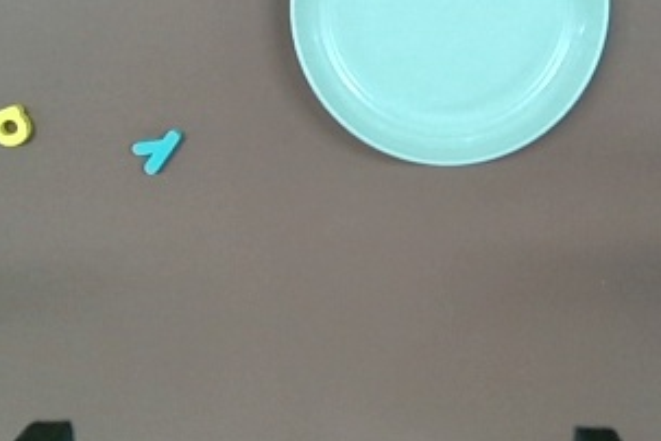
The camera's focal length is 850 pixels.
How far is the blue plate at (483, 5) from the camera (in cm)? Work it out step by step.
Real span ~ 19.8 cm
Endpoints: (291, 5), (609, 5)
Span in pixels = 609 - 291 = 318 px
Depth = focal length * real span / span in pixels = 850 * 19.8 / 318 = 52.9 cm
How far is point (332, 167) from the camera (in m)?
0.573
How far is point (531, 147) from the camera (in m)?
0.570
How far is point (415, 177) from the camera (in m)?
0.574
